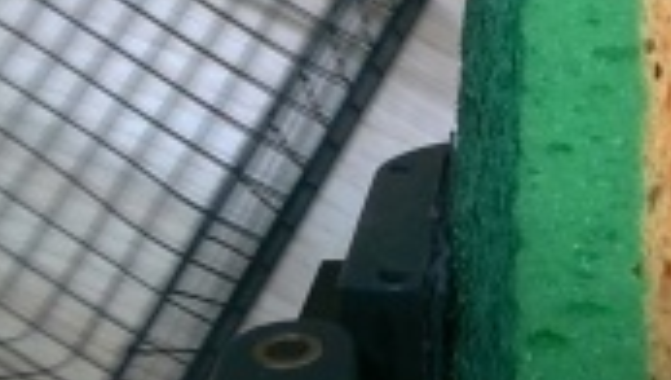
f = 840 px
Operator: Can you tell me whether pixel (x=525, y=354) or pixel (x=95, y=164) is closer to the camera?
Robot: Pixel (x=525, y=354)
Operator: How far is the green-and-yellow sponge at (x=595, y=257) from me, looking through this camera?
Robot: About 69 millimetres
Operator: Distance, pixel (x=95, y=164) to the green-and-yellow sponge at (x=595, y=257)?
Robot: About 203 millimetres
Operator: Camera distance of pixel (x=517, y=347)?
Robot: About 68 millimetres
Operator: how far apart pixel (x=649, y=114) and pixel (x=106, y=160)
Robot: About 201 millimetres
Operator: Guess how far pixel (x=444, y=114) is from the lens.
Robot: About 244 millimetres
